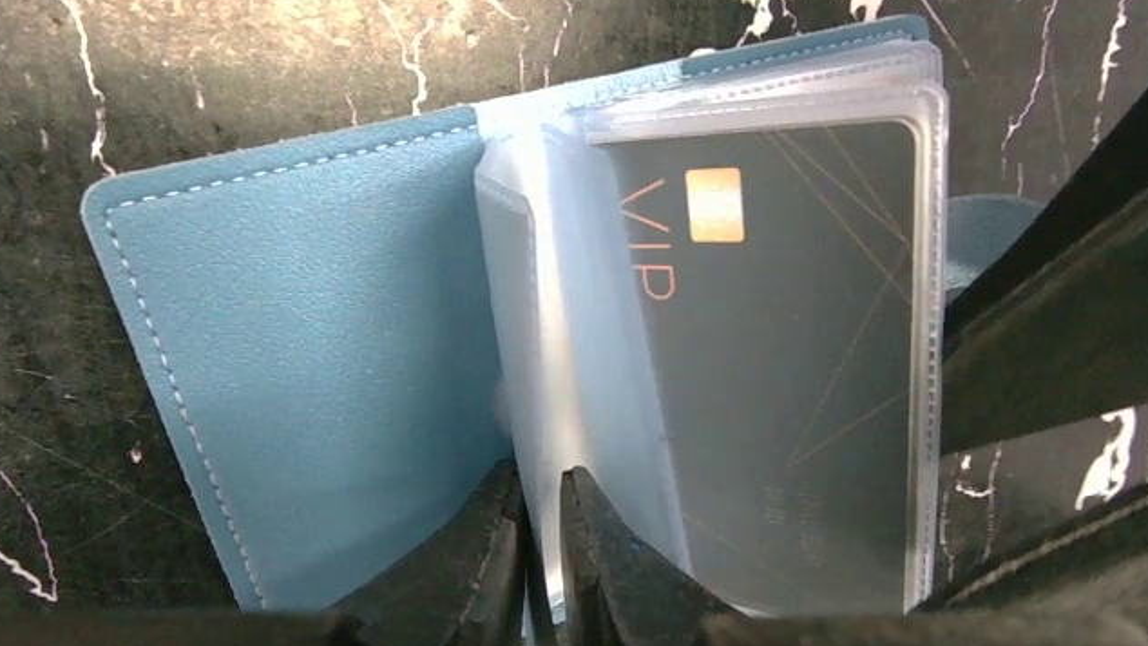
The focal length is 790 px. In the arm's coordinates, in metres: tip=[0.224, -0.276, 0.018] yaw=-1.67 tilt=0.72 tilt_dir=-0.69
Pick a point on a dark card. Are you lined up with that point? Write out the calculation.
Dark card: pixel (779, 362)
Spot straight below the gripper: (527, 469)
Offset right in the picture ≈ 0.028 m
Offset up in the picture ≈ 0.028 m
Picture right, in the arm's axes = (cos(yaw), sin(yaw)) = (cos(-1.67), sin(-1.67)) = (-0.099, -0.995)
Picture up, in the arm's axes = (-sin(yaw), cos(yaw)) = (0.995, -0.099)
Move = offset right · picture right + offset up · picture up = 0.028 · (-0.099, -0.995) + 0.028 · (0.995, -0.099) = (0.025, -0.031) m
Goal = tip + move = (0.224, -0.276) + (0.025, -0.031) = (0.249, -0.307) m
Length of the move = √(0.025² + (-0.031)²) = 0.040 m
Lined up (within 0.02 m)? 0.040 ≥ 0.02, so no
